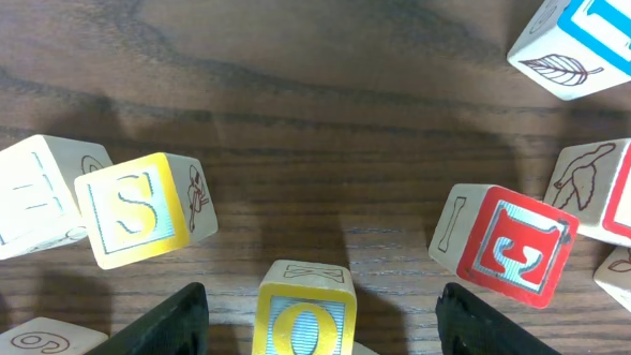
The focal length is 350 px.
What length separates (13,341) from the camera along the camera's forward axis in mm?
117

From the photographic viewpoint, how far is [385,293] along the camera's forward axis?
0.133 m

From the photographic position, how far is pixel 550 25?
0.358ft

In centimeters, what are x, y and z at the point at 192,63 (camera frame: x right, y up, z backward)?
(-4.8, 4.4, -13.7)

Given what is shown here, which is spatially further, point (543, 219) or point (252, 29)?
point (252, 29)

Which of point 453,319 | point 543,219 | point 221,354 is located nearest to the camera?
point 453,319

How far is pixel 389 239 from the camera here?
133mm

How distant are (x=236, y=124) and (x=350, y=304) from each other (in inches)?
3.09

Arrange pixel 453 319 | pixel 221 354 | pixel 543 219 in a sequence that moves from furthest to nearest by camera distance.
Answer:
pixel 221 354
pixel 543 219
pixel 453 319

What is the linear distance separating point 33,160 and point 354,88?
109 millimetres

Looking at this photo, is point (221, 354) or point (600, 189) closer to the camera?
point (600, 189)

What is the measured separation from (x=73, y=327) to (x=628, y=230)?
194mm

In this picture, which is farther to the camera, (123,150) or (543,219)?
(123,150)

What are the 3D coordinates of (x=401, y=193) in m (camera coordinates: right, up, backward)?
(0.033, -0.006, -0.134)

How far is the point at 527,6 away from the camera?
0.134 metres

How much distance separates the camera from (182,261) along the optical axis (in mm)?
135

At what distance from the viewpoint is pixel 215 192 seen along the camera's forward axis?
0.135 m

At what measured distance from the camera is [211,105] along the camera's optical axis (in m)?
0.136

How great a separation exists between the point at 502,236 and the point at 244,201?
0.090 m

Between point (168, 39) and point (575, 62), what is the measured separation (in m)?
0.146

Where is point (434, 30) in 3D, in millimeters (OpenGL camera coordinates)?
(46, 57, -135)

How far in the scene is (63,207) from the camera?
0.106 m

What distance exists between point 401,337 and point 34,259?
147 millimetres
